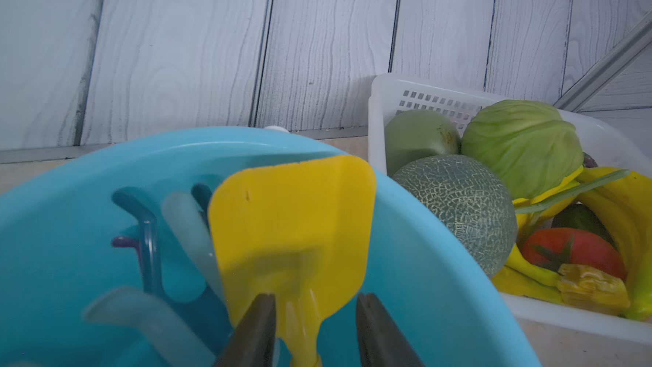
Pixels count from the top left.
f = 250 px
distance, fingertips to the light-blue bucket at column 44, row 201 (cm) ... 10.7
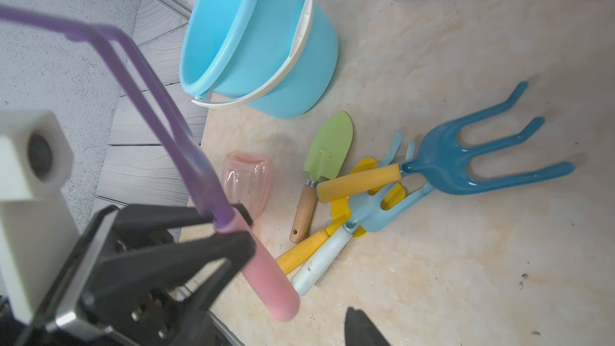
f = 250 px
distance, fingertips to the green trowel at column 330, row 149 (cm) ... 27.6
